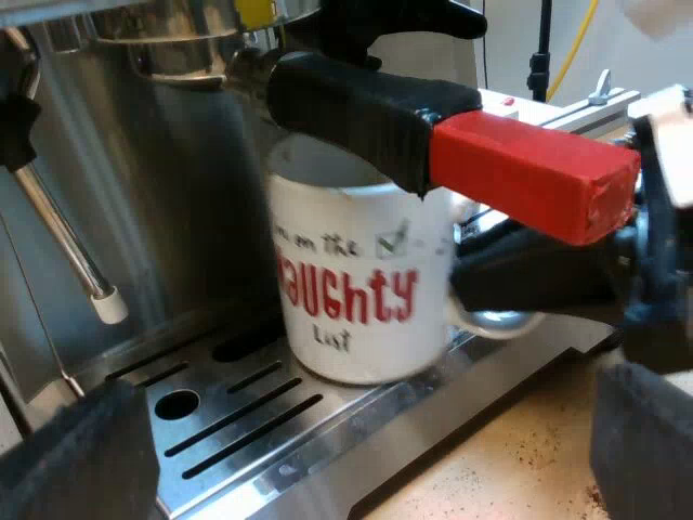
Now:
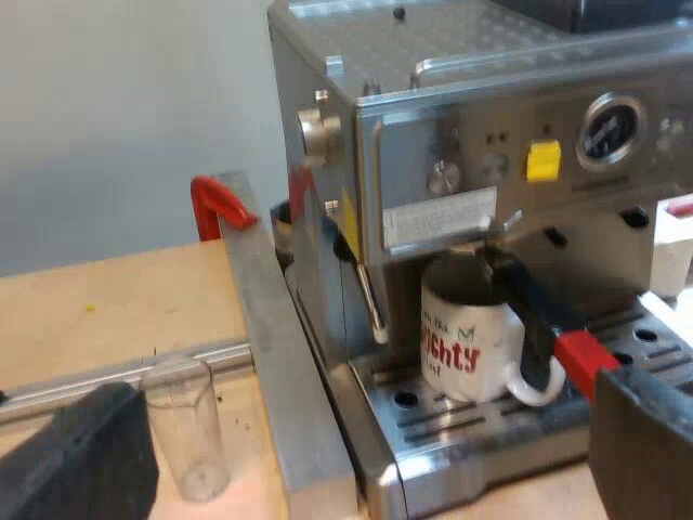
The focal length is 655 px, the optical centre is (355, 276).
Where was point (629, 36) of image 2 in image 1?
out of view
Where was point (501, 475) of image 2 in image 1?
[370, 482]
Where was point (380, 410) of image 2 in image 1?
hidden
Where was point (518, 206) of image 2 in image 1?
out of view
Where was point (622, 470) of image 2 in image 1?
on the gripper
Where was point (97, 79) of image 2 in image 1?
out of view
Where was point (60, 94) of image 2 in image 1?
out of view
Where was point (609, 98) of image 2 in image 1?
out of view
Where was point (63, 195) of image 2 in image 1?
out of view
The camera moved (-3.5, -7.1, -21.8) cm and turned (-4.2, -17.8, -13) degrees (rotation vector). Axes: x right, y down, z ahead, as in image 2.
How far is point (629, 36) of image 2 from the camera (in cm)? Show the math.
Same point in image 1: out of view, so can't triangulate
Depth by eye ≈ 36.7 cm
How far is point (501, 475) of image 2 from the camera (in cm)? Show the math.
Same point in image 1: (370, 482)
Lens distortion: small
Corrected for the turn = (370, 482) rotated by (4.2, 17.8, 13) degrees = (534, 460)
Disparity in x = 534 - 501 = 33 px
Pixels from centre = 534 - 355 = 179 px
Depth = (focal length * move right - pixels from centre * move ahead) / disparity = (655 * (-3.5) - 179 * (-21.8)) / 33 = (-2292.5 - (-3902.2)) / 33 = 1609.7 / 33 = 48.8 cm
